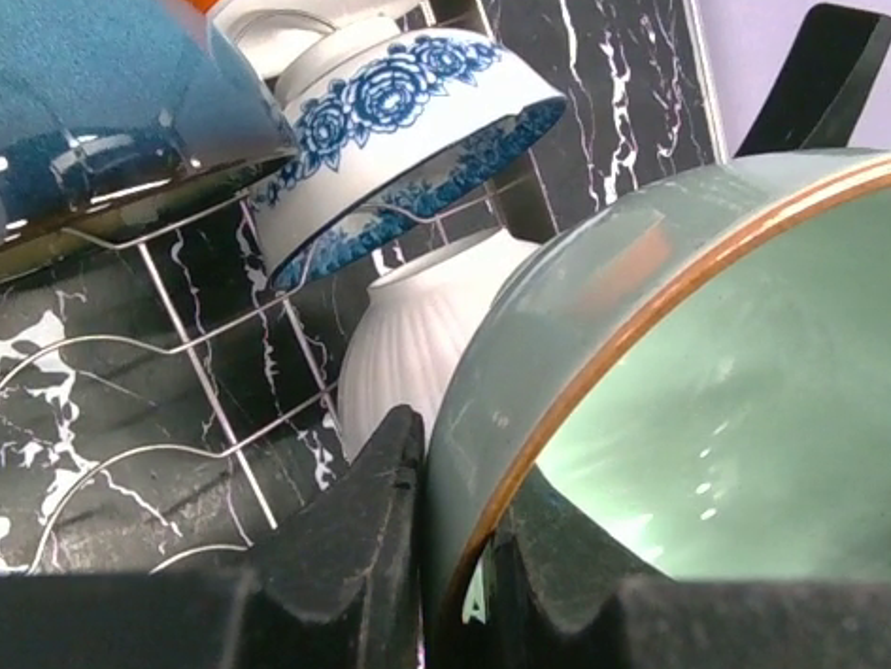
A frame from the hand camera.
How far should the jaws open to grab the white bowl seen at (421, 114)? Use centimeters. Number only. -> 9.2
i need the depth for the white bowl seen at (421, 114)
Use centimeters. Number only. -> 22.9
